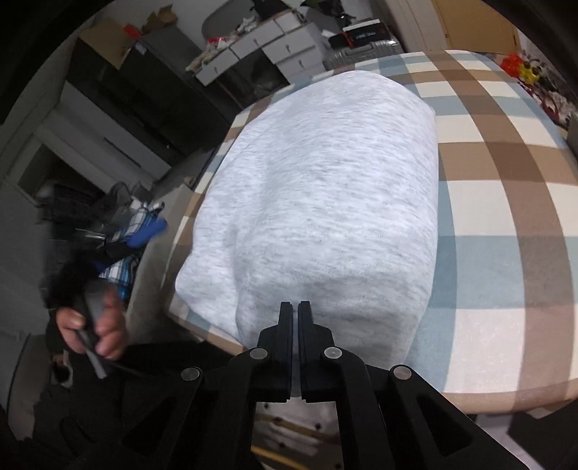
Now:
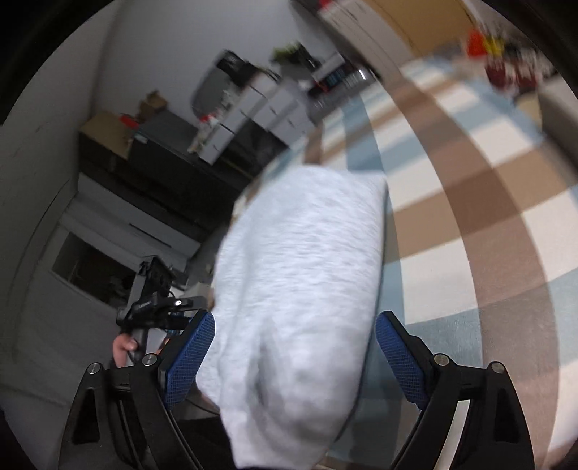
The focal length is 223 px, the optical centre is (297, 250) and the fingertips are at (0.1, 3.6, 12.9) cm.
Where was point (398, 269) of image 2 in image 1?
[446, 188]
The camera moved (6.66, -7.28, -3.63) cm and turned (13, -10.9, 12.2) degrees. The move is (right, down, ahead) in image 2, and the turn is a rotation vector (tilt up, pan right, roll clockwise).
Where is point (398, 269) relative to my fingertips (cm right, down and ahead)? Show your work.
In image 1: (446, 188)
Lens distortion: too large to triangulate
Depth ≈ 19.8 cm
Right of the camera ≈ 9.7 cm
Down from the camera ≈ 1.9 cm
Offset = (right, down, depth) - fingertips = (9.7, 1.9, 19.8) - (0.1, 3.6, 12.9) = (9.6, -1.7, 6.9) cm
Would the fingertips close on that exact spot? no
